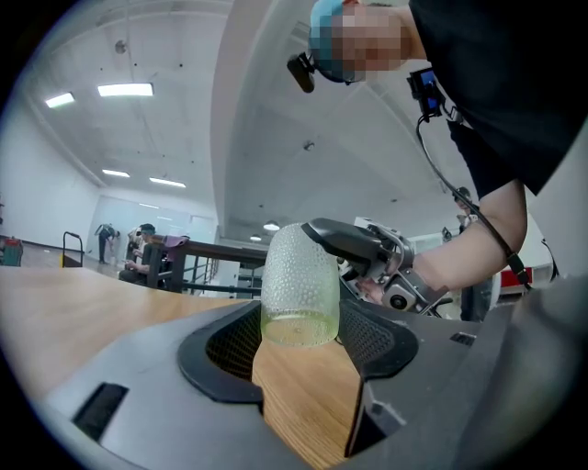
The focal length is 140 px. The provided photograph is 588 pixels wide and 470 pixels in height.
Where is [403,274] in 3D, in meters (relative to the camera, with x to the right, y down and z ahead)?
(0.117, 0.044, 0.127)

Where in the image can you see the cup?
[299,285]

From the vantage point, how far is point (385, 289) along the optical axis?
0.450ft

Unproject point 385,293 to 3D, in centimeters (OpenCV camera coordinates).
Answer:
(10.1, 6.7, 13.5)

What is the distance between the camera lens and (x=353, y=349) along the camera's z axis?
0.217 ft

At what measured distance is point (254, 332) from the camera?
0.074m

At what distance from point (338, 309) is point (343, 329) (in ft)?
0.044

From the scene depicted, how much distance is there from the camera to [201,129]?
107.6 cm

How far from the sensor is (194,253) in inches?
26.48

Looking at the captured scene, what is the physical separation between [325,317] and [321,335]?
0.84 inches

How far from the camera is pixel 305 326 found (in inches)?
3.21

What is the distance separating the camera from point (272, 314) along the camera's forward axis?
0.078 metres

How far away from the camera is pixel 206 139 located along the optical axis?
1.220 meters
